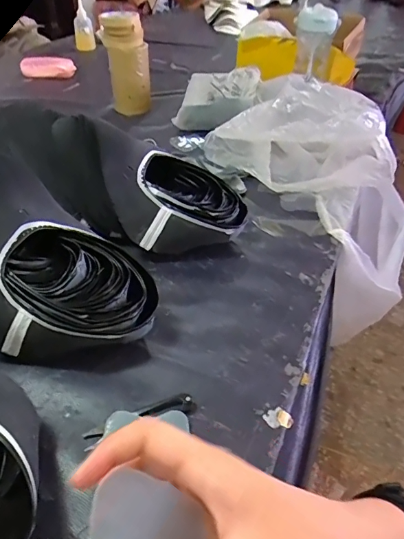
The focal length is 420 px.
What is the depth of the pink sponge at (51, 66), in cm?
122.8
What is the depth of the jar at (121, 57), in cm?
97.5
